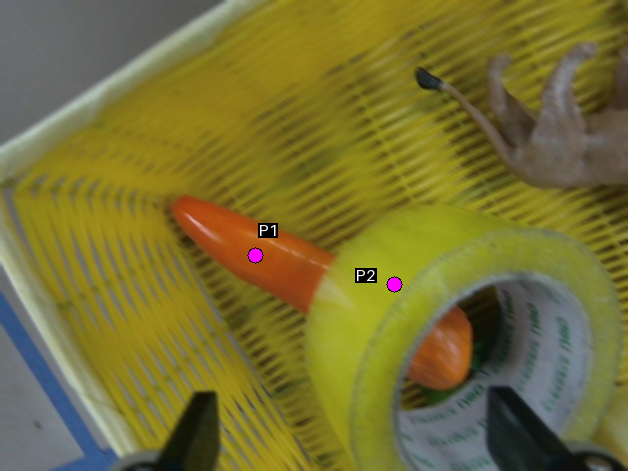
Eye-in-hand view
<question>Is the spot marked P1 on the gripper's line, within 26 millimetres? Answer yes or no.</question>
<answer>no</answer>
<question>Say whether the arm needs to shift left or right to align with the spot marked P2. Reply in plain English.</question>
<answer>Looks like right.</answer>
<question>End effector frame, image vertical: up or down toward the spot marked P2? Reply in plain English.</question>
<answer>Up, in the camera frame.</answer>
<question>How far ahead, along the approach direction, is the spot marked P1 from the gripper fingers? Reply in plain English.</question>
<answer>33 millimetres ahead.</answer>
